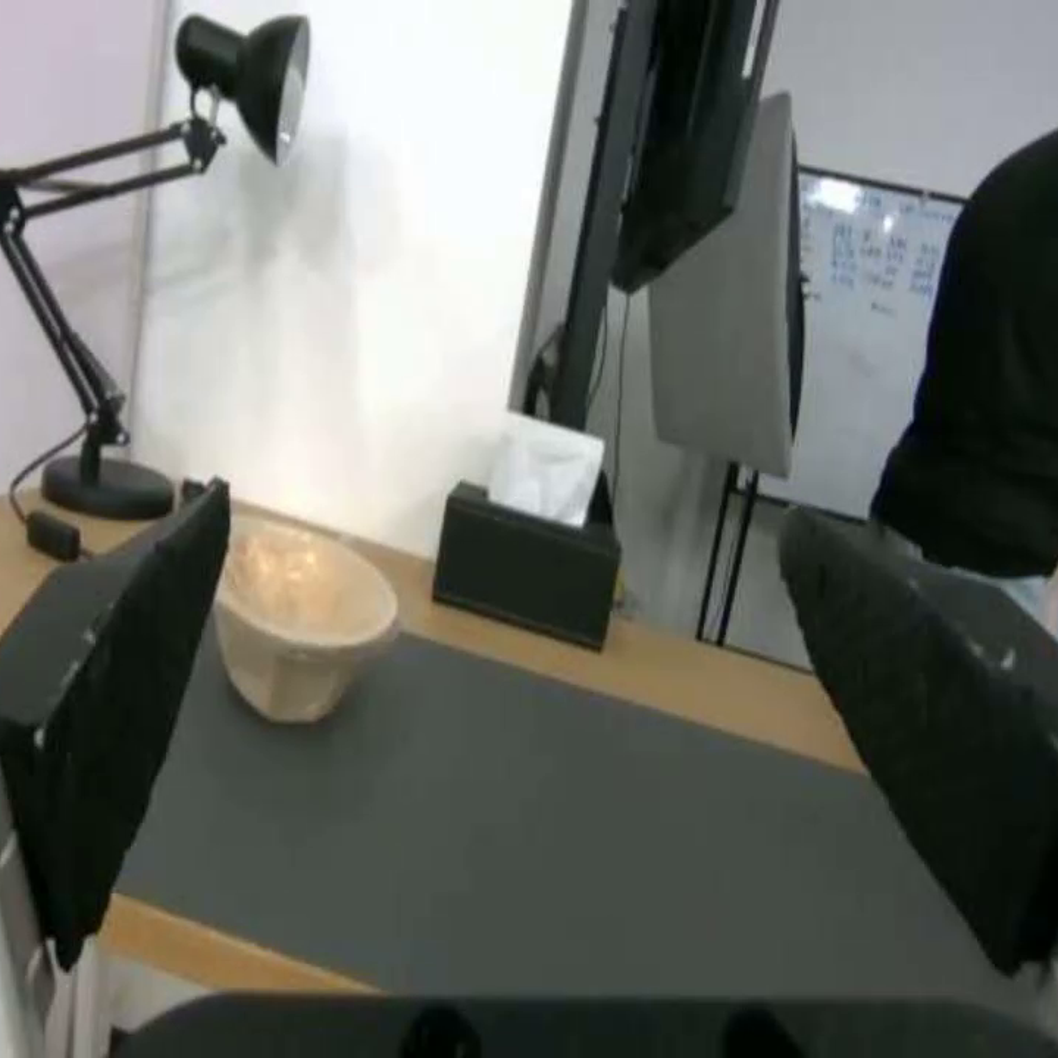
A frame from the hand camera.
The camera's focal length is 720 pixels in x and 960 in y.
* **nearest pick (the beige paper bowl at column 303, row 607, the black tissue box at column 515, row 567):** beige paper bowl
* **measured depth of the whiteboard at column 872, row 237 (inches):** 96.2
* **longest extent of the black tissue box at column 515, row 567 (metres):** 0.190
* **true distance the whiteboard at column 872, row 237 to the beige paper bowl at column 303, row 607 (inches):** 101.2
